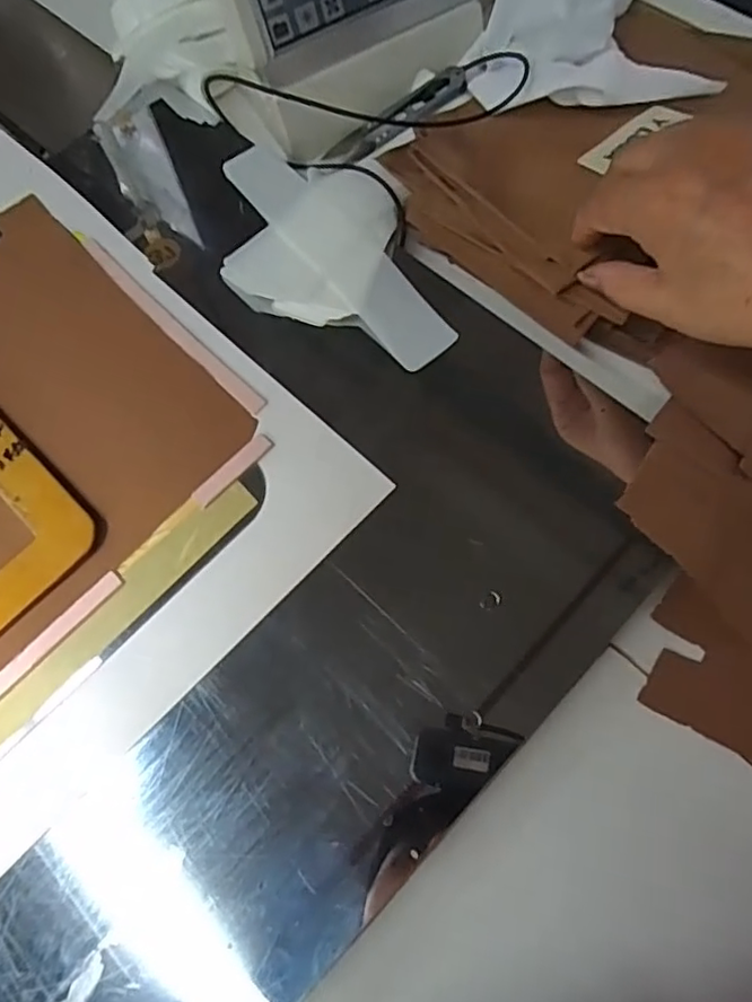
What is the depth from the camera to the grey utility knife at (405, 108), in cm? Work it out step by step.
Edges: (329, 162), (464, 70)
True size across the view ≈ 10.5 cm
Apparent size = √((464 - 329)² + (162 - 70)²) = 163 px
Focal length ≈ 660 px
Depth = focal length × true size / apparent size = 660 × 10.5 / 163 = 42.5 cm
